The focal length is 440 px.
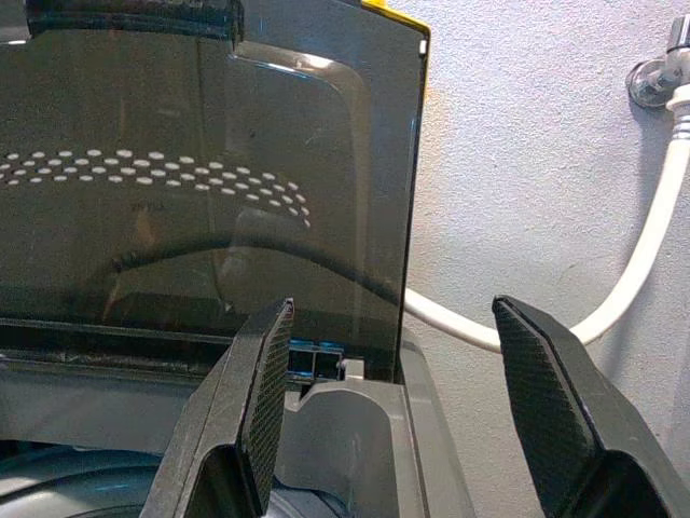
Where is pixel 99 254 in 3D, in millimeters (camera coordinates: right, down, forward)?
(-206, 0, 365)

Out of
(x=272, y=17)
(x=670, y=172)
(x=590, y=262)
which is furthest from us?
(x=590, y=262)

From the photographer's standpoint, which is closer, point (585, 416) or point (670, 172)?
point (585, 416)

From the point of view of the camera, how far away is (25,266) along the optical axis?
1.200ft

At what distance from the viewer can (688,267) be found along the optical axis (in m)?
0.512

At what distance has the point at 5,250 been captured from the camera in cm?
36.2

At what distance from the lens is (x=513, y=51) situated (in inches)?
18.97

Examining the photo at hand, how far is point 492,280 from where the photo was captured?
521mm

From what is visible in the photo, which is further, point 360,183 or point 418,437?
point 360,183

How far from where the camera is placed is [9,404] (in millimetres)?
356

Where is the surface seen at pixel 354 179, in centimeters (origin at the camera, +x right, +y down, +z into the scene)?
(0.7, -5.8, 34.1)

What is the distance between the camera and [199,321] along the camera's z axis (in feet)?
1.221

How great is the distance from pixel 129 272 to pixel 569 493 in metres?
0.368

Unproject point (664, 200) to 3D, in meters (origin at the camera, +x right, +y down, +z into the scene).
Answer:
(0.306, -0.051, 0.416)

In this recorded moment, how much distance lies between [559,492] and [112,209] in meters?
0.369

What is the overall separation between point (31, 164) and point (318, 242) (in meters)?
0.238

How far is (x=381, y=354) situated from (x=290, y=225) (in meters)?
0.127

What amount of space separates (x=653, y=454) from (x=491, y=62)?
497 mm

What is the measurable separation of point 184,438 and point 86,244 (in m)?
0.351

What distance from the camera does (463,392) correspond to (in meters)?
0.535

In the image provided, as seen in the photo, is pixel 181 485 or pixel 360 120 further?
pixel 360 120

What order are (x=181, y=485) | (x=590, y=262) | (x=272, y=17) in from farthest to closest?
(x=590, y=262) → (x=272, y=17) → (x=181, y=485)

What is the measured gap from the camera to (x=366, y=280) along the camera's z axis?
1.155 feet
